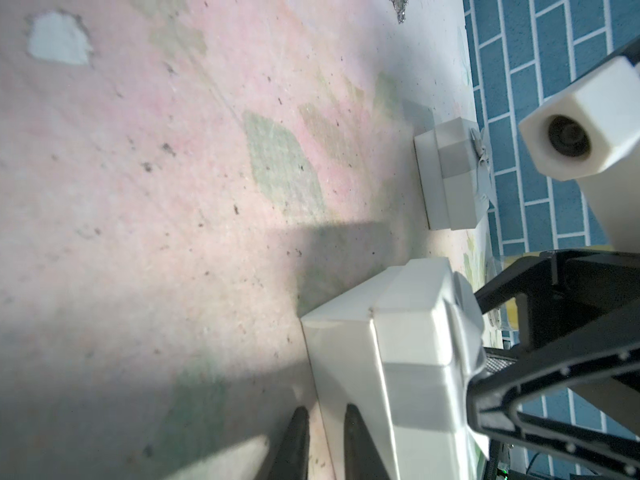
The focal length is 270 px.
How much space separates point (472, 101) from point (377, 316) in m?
0.486

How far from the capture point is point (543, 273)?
0.144m

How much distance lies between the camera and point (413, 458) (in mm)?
86

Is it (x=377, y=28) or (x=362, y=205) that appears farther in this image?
(x=377, y=28)

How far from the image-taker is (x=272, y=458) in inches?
3.22

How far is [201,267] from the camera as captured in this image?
0.241 feet

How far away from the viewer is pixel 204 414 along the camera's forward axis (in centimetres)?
6.8

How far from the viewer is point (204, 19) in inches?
3.32

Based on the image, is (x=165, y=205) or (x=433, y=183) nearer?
(x=165, y=205)

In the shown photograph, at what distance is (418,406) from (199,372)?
0.067 meters

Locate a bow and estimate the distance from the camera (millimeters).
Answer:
(481,150), 204 millimeters

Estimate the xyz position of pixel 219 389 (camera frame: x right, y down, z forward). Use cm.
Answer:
(-2.7, 3.8, 7.2)

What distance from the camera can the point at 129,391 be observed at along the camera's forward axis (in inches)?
2.28

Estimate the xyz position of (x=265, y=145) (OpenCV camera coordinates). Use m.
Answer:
(-0.019, -0.030, 0.096)

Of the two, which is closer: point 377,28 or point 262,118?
point 262,118

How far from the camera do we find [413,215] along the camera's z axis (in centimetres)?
19.7

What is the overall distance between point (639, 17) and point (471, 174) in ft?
1.498

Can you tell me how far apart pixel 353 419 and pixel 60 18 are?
11.6cm
